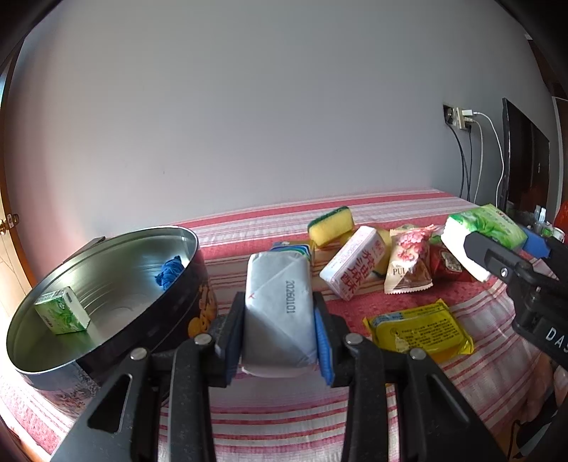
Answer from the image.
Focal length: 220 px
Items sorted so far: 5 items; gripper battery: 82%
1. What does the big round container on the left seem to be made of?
It seems to be made of shiny metal.
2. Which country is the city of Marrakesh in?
Marrakesh is in Morocco.
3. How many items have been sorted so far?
5 items
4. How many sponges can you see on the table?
There is one sponge on the table.
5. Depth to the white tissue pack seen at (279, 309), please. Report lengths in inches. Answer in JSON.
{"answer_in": 4.0}
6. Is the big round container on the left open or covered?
Open, with no lid on
